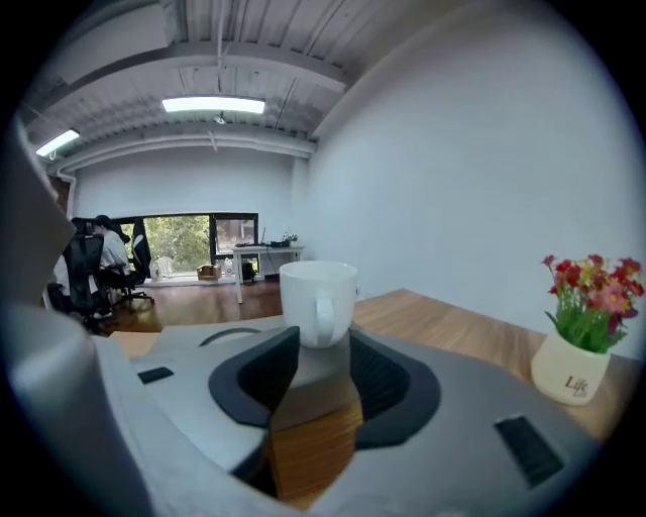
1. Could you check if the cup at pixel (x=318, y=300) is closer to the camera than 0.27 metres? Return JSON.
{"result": true}
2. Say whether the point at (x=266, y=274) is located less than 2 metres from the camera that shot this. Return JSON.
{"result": false}
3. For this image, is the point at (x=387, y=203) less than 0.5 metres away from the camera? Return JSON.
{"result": false}
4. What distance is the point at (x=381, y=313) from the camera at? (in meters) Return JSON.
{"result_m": 0.34}
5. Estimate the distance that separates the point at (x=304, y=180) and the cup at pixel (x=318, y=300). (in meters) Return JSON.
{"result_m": 3.14}
